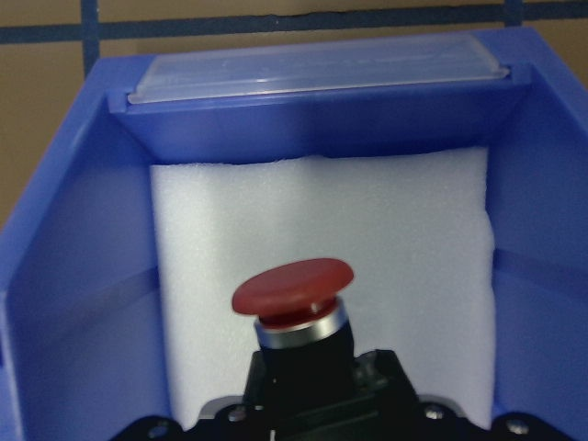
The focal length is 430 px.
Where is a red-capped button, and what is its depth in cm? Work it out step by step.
Position in the image: (295, 293)
Edges: (234, 308), (352, 279)
Apparent size = sqrt((352 - 234)^2 + (308 - 279)^2) = 122 px
Physical size ≈ 4.2 cm
Distance from the camera = focal length * physical size / apparent size = 430 * 4.2 / 122 = 14.8 cm
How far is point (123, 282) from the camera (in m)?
0.20
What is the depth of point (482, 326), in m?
0.23
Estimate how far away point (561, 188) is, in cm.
17.1
